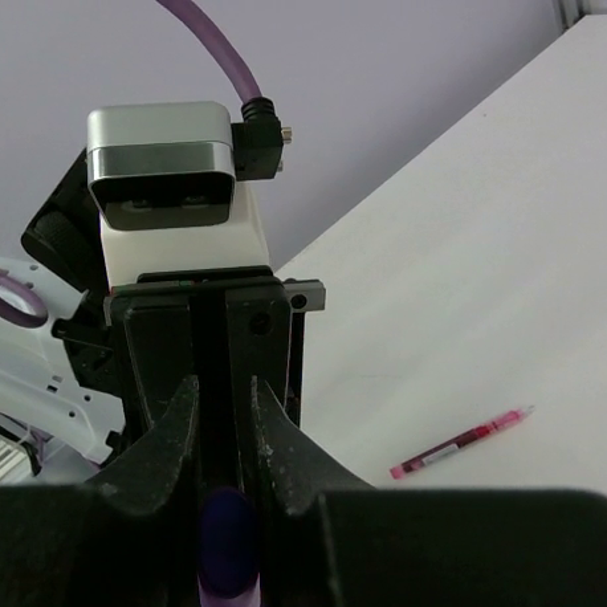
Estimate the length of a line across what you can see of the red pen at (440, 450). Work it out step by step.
Actual size ~ 12.3 cm
Edge pixels: (391, 474), (531, 408)
Apparent size = sqrt((531 - 391)**2 + (474 - 408)**2) = 155 px
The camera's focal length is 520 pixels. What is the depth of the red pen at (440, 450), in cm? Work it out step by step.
Distance from the camera = focal length * actual size / apparent size = 520 * 12.3 / 155 = 41.3 cm
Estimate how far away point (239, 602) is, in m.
0.089
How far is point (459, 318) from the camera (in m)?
0.502
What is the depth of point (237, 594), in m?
0.086
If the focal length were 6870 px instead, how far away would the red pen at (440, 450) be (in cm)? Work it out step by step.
Distance from the camera = focal length * actual size / apparent size = 6870 * 12.3 / 155 = 545.2 cm
